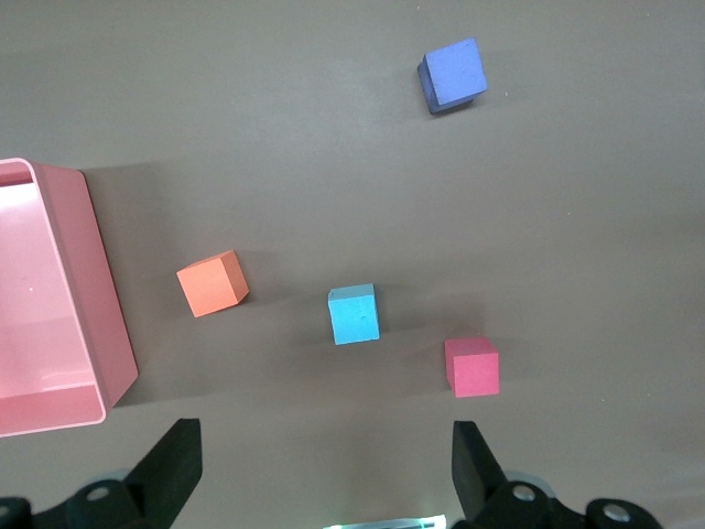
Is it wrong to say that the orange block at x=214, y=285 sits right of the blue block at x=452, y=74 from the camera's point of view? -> yes
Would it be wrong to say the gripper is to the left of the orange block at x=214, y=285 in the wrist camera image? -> yes
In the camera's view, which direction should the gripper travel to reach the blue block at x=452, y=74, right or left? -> right
